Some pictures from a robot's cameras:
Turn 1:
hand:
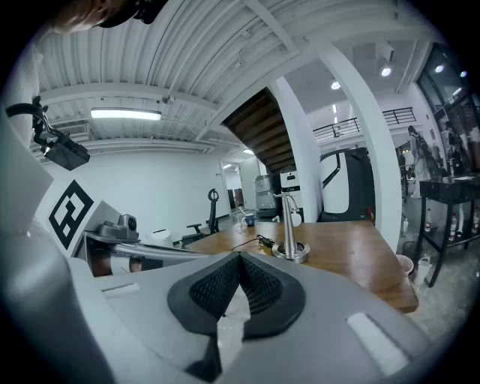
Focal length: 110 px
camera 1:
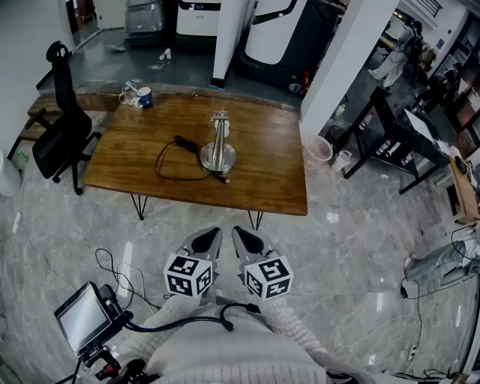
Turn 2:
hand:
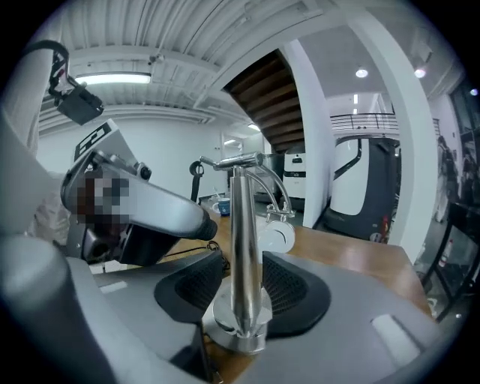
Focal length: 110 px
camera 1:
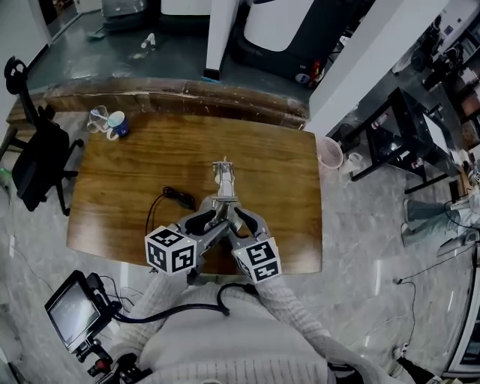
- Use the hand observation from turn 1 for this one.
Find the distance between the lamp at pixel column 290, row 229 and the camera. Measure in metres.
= 0.38
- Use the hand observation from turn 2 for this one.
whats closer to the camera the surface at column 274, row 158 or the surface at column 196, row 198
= surface at column 196, row 198
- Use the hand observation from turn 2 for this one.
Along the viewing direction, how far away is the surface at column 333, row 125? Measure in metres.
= 4.08
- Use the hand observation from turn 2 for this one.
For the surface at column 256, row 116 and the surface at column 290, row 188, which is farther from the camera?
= surface at column 256, row 116
